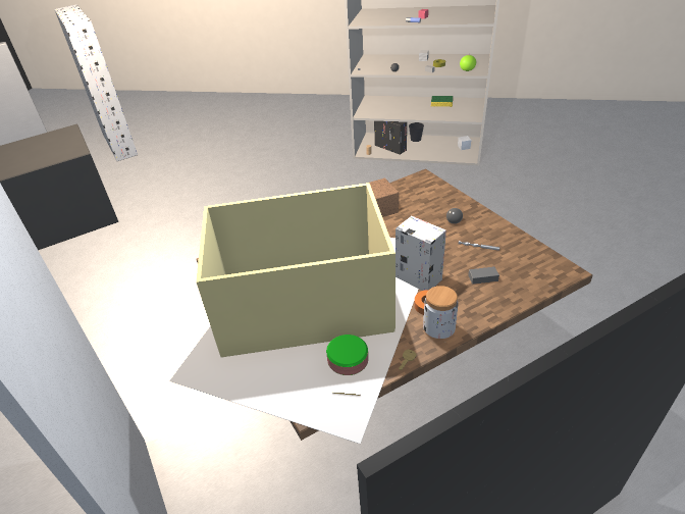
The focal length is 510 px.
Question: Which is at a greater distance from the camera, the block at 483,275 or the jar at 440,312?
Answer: the block

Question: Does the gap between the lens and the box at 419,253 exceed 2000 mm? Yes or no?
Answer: no

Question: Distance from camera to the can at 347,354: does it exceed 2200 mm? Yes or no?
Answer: no

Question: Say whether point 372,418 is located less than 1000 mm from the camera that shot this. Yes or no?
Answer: no

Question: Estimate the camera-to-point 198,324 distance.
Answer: about 2025 mm

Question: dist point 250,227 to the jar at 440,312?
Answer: about 475 mm

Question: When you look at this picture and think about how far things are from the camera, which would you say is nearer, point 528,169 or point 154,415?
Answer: point 154,415

